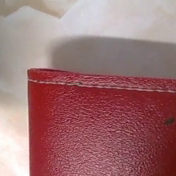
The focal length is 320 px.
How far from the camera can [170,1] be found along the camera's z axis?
3.69 inches

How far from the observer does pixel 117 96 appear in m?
0.088

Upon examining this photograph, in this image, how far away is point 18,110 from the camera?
0.133 metres

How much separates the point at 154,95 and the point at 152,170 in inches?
0.83

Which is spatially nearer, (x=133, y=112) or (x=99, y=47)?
(x=133, y=112)

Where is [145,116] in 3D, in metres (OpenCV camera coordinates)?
(0.016, 0.008, 0.084)

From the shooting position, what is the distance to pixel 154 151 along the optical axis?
0.274 feet

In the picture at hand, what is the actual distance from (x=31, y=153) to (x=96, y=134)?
1.12 inches

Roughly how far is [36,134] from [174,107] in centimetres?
4.7

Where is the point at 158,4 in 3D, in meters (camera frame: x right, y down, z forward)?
(0.021, -0.025, 0.096)

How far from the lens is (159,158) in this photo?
0.083 metres

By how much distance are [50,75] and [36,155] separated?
27mm

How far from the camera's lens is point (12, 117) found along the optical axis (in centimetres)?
13.5

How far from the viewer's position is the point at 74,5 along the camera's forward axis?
113mm

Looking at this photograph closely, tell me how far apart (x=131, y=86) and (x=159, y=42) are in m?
0.020

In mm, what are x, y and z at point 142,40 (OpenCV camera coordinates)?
(17, -15, 100)

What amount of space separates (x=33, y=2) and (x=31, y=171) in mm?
61

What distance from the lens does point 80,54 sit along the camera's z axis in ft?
0.372

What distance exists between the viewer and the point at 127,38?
103 millimetres

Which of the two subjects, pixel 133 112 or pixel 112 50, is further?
pixel 112 50
